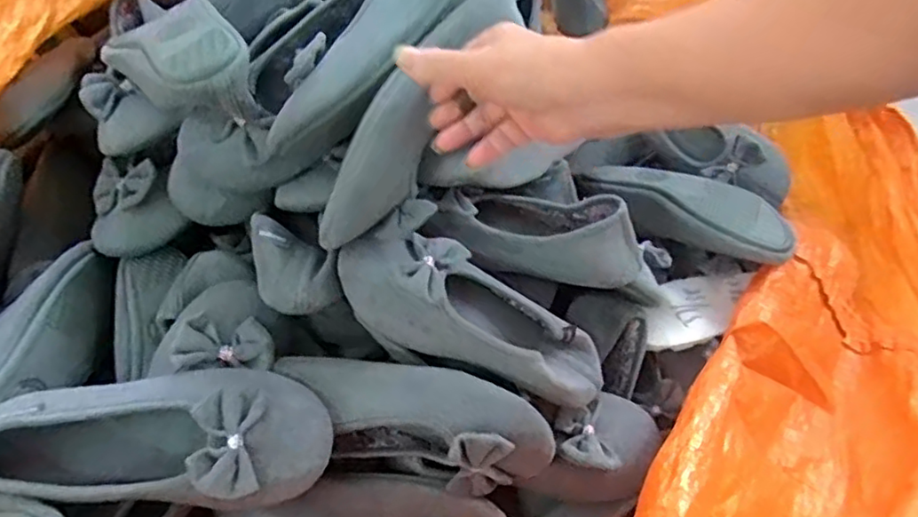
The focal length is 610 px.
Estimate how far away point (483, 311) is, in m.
0.473
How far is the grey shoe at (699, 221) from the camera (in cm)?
66.7
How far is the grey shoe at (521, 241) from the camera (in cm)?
56.1
